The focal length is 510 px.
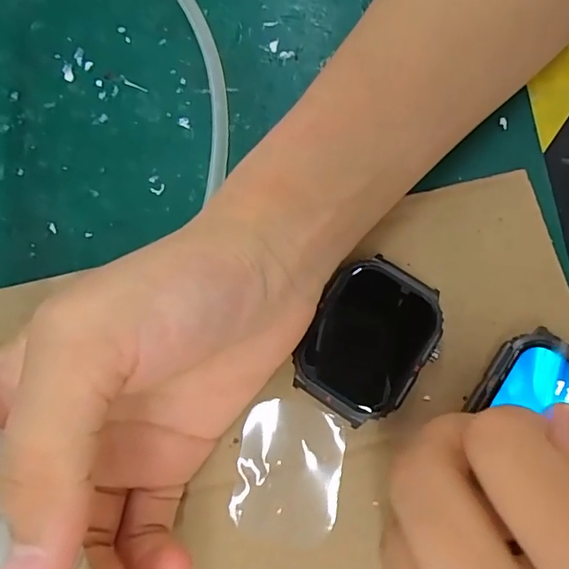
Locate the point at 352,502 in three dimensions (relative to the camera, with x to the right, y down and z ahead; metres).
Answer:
(0.024, 0.074, 0.181)

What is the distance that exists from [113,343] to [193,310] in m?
0.019

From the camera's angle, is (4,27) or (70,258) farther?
(4,27)

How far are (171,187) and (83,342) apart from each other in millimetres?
113

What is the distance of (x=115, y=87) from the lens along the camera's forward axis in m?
0.226

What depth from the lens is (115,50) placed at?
0.229m

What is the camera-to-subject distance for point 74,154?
0.731 feet

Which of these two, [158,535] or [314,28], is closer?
[158,535]

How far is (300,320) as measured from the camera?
0.164 m

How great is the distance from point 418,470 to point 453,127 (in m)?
0.115

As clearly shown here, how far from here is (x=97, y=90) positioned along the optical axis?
0.226m

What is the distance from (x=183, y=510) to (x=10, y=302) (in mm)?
101

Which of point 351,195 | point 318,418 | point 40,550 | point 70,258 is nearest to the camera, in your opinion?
point 40,550

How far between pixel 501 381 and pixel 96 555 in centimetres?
13.1

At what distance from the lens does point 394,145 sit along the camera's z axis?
158mm

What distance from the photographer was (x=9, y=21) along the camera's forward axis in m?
0.239

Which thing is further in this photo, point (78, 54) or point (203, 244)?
point (78, 54)

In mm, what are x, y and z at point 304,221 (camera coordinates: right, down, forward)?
(7, -19, 154)

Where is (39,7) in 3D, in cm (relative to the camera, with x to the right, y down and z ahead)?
(-11.0, -12.6, 23.8)

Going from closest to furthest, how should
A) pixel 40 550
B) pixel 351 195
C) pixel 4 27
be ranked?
pixel 40 550, pixel 351 195, pixel 4 27

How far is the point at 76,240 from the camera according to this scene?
0.705ft

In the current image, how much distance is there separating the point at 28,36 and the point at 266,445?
0.205 m

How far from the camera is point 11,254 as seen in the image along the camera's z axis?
0.712 feet
